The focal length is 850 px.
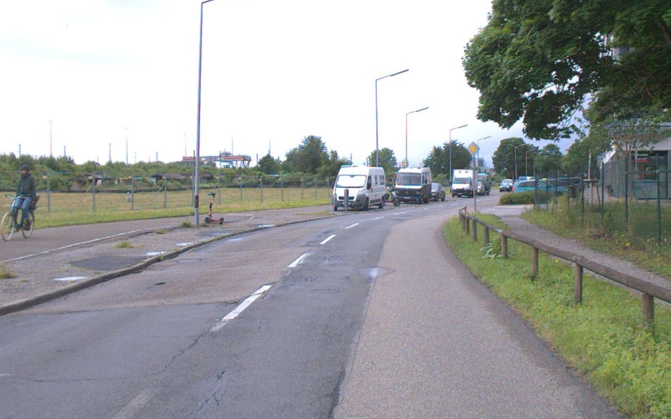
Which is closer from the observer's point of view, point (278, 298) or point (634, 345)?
point (634, 345)

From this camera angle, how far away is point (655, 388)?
5487 mm

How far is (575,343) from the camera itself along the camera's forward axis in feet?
24.6

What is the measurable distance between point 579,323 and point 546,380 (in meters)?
1.97

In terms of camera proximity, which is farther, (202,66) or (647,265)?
(202,66)

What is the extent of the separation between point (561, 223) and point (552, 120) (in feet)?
10.4

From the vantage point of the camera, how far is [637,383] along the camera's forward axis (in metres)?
5.86

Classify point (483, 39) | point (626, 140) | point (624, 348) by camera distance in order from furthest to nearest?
1. point (626, 140)
2. point (483, 39)
3. point (624, 348)

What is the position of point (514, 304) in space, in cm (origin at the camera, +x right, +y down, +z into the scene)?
(219, 111, 1035)

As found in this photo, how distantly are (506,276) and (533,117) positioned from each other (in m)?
13.2

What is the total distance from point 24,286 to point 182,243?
10211 millimetres

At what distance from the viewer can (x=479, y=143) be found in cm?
3440

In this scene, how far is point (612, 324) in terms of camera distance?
7.53 meters

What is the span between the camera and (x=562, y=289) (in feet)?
36.4

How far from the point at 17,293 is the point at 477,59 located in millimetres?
15431

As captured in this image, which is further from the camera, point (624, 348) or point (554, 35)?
point (554, 35)

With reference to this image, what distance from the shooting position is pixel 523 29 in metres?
23.0

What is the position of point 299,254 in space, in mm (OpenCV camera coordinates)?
(-774, 914, 18536)

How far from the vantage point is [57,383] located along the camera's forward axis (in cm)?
689

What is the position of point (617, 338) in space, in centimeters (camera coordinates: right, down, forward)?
(239, 105, 713)

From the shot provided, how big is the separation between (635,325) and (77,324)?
6.20m

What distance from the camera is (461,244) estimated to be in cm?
1880

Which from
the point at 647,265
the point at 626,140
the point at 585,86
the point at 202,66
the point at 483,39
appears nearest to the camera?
the point at 647,265
